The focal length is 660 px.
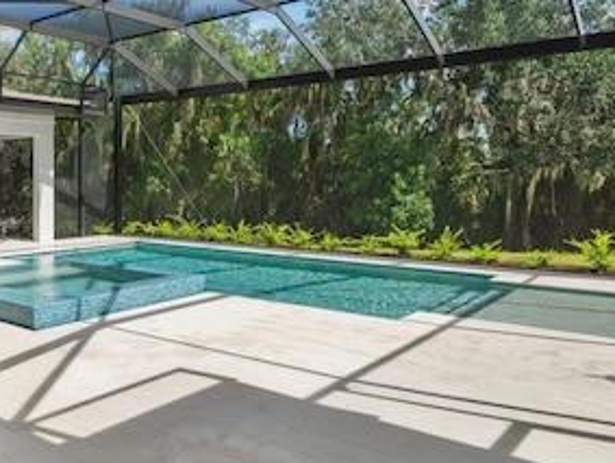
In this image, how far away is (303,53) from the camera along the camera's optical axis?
10886 mm

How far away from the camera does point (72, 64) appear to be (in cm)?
1190

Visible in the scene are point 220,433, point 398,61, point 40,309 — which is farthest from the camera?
point 398,61

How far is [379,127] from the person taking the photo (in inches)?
508

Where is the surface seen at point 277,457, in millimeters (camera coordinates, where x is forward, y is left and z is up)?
(3154, 167, -1050)

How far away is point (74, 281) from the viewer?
830 centimetres

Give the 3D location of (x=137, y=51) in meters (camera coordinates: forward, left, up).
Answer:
(11.56, 3.11, 3.31)

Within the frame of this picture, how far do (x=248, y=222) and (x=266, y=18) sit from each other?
15.0 ft

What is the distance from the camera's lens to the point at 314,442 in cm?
339

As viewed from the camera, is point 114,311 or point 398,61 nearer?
point 114,311

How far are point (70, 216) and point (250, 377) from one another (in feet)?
32.0

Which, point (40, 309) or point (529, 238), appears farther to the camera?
point (529, 238)

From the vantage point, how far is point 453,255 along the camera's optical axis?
1179cm

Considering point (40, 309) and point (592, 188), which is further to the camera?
point (592, 188)

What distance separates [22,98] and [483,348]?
908 cm

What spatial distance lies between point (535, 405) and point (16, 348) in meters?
3.48

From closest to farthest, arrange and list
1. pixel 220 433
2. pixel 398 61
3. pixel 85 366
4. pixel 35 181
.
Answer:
pixel 220 433 → pixel 85 366 → pixel 398 61 → pixel 35 181

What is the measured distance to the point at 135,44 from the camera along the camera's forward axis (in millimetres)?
11437

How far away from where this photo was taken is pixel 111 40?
1120 cm

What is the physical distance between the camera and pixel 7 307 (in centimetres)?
565

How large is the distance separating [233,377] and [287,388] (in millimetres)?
389

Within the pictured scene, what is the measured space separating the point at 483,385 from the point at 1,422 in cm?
297

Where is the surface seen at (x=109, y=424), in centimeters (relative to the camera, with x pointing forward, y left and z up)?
(336, 105, -102)
